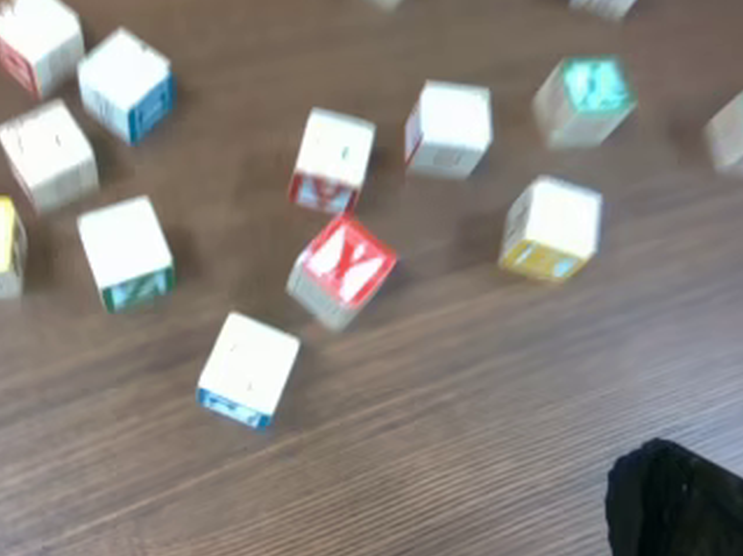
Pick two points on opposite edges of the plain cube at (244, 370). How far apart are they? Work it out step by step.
Actual size ≈ 2.9 cm
Edges: (209, 355), (282, 386)
Apparent size = sqrt((282 - 209)^2 + (386 - 355)^2) = 79 px
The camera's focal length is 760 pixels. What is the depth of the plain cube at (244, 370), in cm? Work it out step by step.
Depth = focal length * actual size / apparent size = 760 * 2.9 / 79 = 27.9 cm
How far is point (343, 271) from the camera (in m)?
0.300
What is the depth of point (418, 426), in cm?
30.5
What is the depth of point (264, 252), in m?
0.334
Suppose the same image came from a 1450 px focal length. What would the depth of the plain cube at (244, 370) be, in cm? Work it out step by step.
Depth = focal length * actual size / apparent size = 1450 * 2.9 / 79 = 53.2 cm
